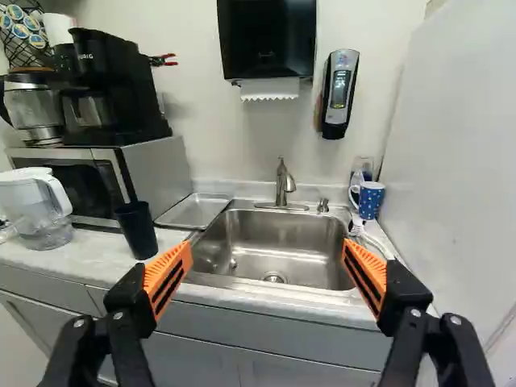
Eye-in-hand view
Operator: Imagine showing someone this image flipped left-to-right; which object would they see farther left, the faucet or the black coffee maker?
A. the faucet
B. the black coffee maker
Robot: A. the faucet
Operator: If y counts upward from the bottom of the image, does min(y of the dark cup, y of the black towel dispenser) equal the y of the dark cup?
A. no
B. yes
Robot: B. yes
Operator: After the wrist spins the camera 360 degrees about its viewing axis, where does the black coffee maker appear, left or right?
A. right
B. left
Robot: B. left
Operator: Suppose the frame were flipped horizontally; would the dark cup then be rightward of the faucet?
A. no
B. yes
Robot: B. yes
Operator: Put a dot at the midpoint of the black towel dispenser and the dark cup: is the dark cup to the dot's right or left?
A. left
B. right
Robot: A. left
